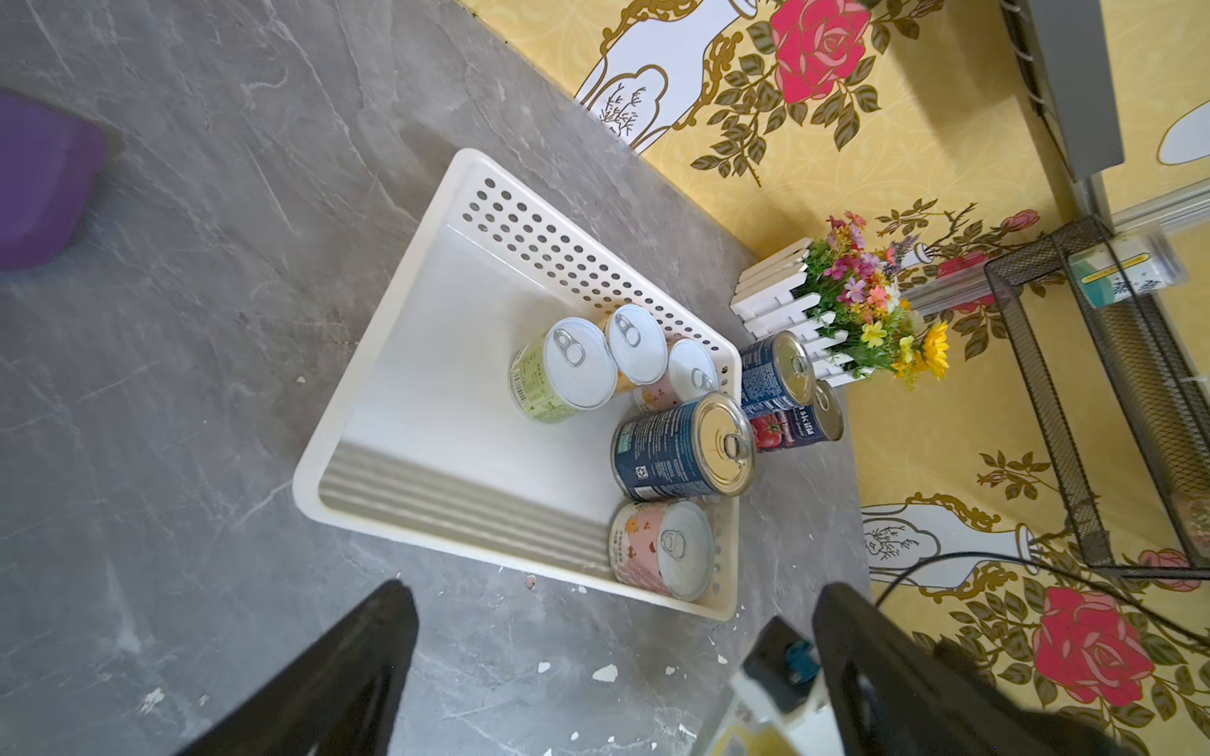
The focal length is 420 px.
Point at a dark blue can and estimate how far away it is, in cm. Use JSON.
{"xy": [779, 373], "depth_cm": 46.8}
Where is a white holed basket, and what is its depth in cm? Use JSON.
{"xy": [426, 465], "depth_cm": 31.5}
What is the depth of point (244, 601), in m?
0.238
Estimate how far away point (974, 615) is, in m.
0.646
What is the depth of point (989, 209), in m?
0.661
